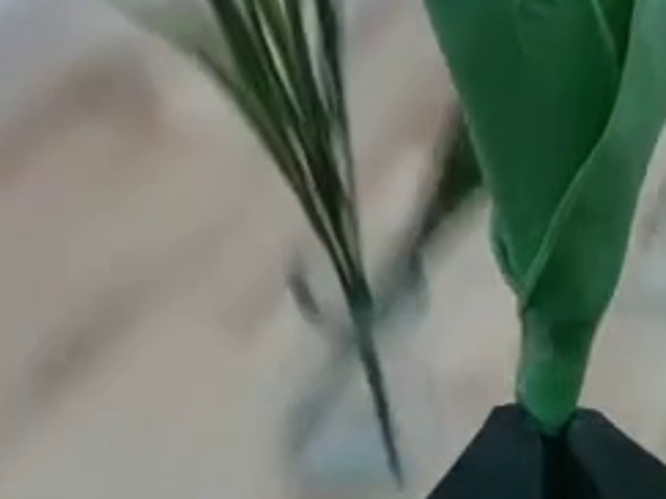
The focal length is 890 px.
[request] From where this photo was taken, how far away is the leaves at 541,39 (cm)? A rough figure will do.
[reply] approx. 9 centimetres
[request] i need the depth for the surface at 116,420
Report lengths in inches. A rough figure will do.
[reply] approx. 15 inches
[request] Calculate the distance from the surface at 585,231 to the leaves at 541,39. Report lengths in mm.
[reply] approx. 20 millimetres
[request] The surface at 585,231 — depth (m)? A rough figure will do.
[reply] approx. 0.09 metres
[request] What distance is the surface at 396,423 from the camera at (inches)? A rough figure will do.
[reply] approx. 16 inches
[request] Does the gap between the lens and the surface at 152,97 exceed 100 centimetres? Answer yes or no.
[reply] no
